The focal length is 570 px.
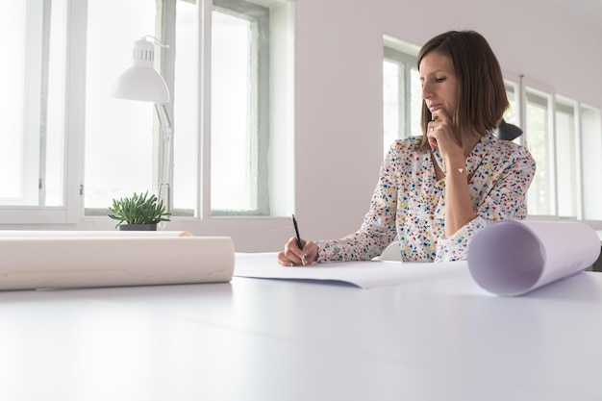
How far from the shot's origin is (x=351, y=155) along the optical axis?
11.3ft

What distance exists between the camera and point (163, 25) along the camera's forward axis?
269 cm

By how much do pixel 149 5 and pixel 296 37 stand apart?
84 centimetres

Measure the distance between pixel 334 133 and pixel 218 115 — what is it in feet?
2.49

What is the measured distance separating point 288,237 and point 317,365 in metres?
2.84

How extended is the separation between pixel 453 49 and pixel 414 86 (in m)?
2.59

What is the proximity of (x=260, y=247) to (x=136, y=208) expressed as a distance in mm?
1206

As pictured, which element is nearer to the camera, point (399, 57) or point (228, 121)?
point (228, 121)

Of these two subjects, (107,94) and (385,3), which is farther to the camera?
(385,3)

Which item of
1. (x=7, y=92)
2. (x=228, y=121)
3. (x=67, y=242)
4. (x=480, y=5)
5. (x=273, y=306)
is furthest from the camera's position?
(x=480, y=5)

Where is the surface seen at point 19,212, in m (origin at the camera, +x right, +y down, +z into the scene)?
(-1.02, 0.04, 2.06)

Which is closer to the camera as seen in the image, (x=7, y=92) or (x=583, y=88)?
(x=7, y=92)

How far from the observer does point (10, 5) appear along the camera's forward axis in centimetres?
215

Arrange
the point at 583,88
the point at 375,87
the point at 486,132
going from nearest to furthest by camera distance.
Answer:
the point at 486,132 → the point at 375,87 → the point at 583,88

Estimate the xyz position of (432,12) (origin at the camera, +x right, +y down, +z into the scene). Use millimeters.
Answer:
(951, -1358, 4094)

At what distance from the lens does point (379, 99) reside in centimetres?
364

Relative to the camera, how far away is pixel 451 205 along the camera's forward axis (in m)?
1.40

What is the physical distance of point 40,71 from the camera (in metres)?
2.19

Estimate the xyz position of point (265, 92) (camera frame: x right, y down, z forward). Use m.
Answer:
(-0.20, -0.60, 3.15)

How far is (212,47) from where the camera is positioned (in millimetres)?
2869

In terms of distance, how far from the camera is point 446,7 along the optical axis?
167 inches

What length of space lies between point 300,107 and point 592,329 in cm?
281

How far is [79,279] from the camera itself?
655mm
